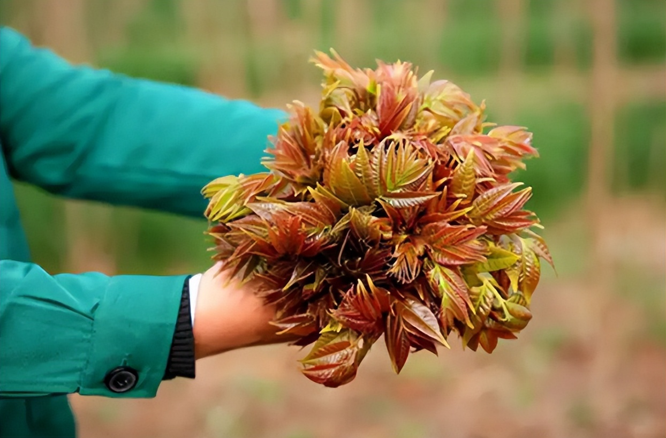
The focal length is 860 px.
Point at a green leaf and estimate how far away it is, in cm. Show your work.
Pixel: (497, 259)
Edges: (474, 267), (518, 255)
Span in the image = √((518 − 474)² + (267 − 255)²) = 46 px
Physical span ≈ 4.2 cm
Distance = focal length × physical span / span in the image = 860 × 4.2 / 46 = 78.5 cm
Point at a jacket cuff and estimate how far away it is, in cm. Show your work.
Pixel: (131, 335)
Edges: (108, 395), (156, 277)
Span in the image = √((156 − 108)² + (395 − 277)²) = 127 px
Physical span ≈ 12.1 cm
Distance = focal length × physical span / span in the image = 860 × 12.1 / 127 = 81.9 cm
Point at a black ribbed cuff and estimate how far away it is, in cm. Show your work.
Pixel: (182, 341)
Edges: (179, 377), (188, 277)
Span in the image = √((188 − 179)² + (377 − 277)²) = 100 px
Physical span ≈ 9.6 cm
Distance = focal length × physical span / span in the image = 860 × 9.6 / 100 = 82.6 cm
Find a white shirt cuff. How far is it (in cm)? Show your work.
Pixel: (194, 294)
Edges: (191, 326), (197, 273)
Span in the image = √((197 − 191)² + (326 − 273)²) = 53 px
Physical span ≈ 5.2 cm
Distance = focal length × physical span / span in the image = 860 × 5.2 / 53 = 84.4 cm
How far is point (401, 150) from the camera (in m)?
0.78
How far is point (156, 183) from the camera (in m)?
1.02
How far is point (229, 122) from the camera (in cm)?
101.8
